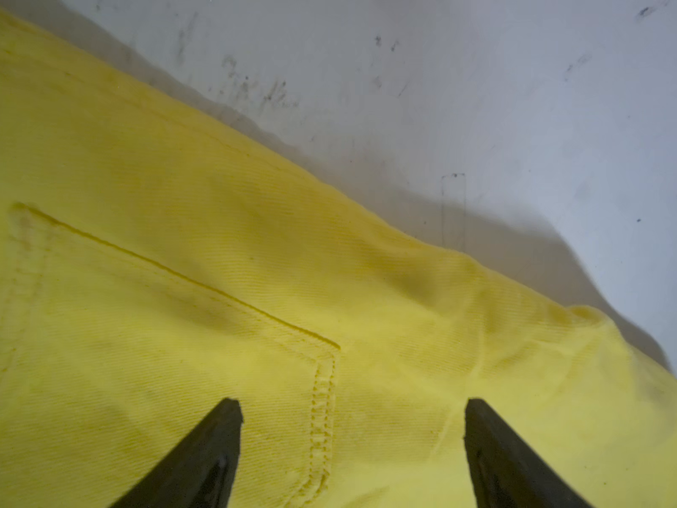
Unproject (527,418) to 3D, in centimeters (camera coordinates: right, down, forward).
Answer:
(9.7, 7.8, 14.0)

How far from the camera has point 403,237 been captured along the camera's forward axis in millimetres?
114

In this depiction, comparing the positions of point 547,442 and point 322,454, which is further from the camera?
point 547,442

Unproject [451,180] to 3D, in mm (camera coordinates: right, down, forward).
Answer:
(51, -31, 125)

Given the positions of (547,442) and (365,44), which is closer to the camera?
(365,44)

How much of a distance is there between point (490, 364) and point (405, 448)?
0.194 ft

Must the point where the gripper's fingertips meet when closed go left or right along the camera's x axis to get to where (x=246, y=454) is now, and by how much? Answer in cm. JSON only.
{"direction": "left", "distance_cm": 4.7}

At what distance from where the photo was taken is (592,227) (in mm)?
145

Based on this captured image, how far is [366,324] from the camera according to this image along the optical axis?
0.123 m

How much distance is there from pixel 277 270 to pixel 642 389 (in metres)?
0.203

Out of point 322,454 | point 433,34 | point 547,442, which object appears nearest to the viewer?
point 433,34

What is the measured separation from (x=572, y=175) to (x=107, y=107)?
0.190 m

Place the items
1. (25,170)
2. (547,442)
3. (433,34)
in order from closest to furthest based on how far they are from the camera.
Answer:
(25,170) < (433,34) < (547,442)

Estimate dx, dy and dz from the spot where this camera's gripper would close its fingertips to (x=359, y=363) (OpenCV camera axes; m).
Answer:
(0.005, -0.002, 0.038)

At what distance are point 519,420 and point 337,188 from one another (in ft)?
0.470

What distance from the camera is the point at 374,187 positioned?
120mm

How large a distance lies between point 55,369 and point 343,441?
11.8cm

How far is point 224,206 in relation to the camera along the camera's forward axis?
10.1cm

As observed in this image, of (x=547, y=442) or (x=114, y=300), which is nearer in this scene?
(x=114, y=300)

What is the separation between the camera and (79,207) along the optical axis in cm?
9.3

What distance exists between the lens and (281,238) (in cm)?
10.7

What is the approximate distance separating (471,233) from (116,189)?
0.141 m

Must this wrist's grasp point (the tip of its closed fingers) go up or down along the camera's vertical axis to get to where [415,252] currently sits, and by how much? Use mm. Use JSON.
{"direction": "up", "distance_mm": 51}

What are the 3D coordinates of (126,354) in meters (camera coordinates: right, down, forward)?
(-0.081, 0.036, 0.114)

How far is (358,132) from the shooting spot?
0.113 meters

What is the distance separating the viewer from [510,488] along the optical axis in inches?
2.67

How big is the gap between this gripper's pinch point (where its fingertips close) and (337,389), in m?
0.040
